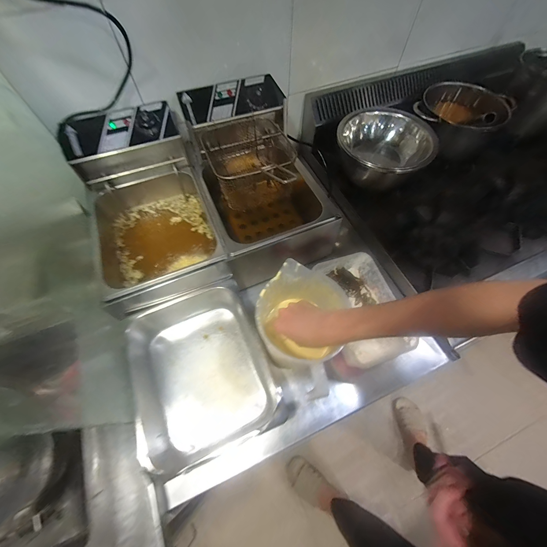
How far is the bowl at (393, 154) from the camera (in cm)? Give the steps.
Edge pixels: (337, 147), (438, 147)
Actual size ≈ 29.9 cm
Apparent size = 438 - 337 = 101 px
Focal length ≈ 260 px
Depth = focal length · actual size / apparent size = 260 · 29.9 / 101 = 77.0 cm
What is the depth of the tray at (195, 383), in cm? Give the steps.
Edge pixels: (148, 310), (210, 456)
Actual size ≈ 34.5 cm
Apparent size = √((210 - 148)² + (456 - 310)²) = 159 px
Depth = focal length · actual size / apparent size = 260 · 34.5 / 159 = 56.4 cm
